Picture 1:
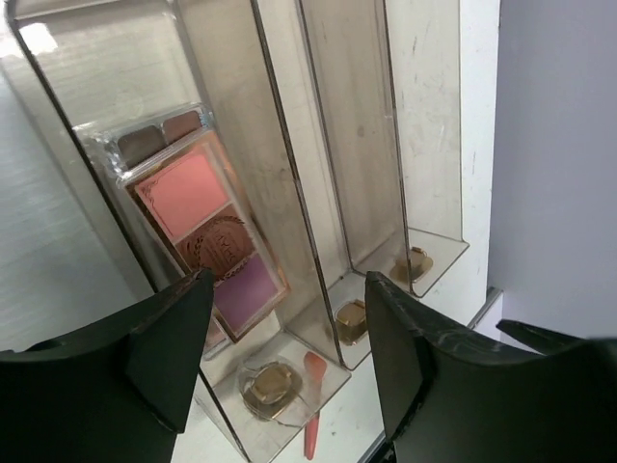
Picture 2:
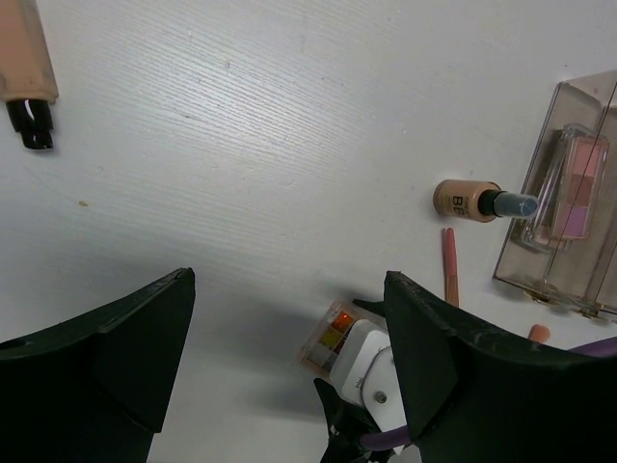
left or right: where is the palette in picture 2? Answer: Right.
